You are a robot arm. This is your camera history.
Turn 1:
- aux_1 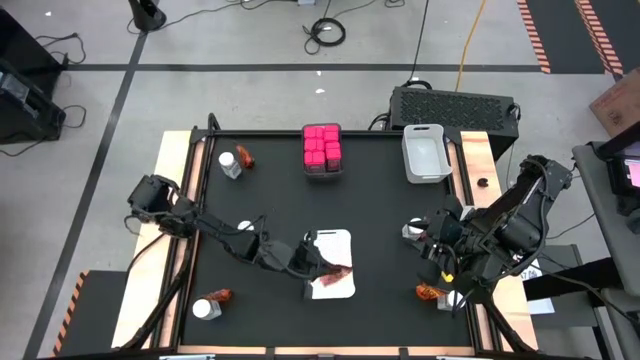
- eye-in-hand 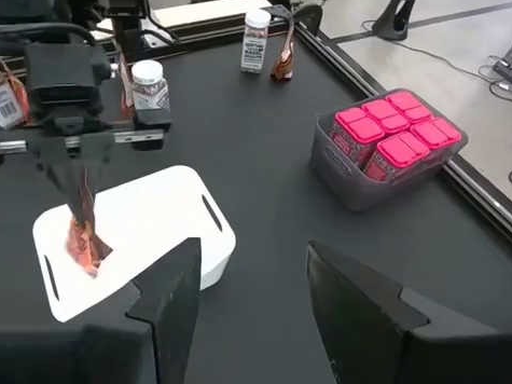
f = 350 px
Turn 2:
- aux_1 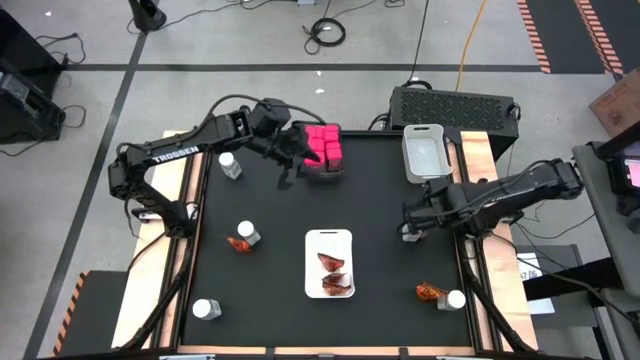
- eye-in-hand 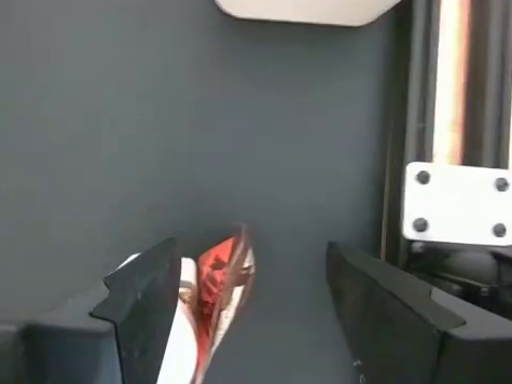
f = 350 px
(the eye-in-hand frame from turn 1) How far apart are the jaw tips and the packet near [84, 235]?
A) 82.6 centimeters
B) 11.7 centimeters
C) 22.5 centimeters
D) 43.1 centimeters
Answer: C)
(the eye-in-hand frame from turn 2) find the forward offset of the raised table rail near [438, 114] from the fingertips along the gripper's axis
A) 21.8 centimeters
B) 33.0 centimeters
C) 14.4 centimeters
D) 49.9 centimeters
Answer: C)
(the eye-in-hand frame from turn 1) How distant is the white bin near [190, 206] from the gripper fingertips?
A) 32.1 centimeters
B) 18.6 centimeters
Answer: A)
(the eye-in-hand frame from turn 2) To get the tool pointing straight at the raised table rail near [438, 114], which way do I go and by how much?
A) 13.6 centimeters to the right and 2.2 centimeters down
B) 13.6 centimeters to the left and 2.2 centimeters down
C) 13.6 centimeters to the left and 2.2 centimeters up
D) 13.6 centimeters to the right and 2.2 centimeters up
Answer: D)
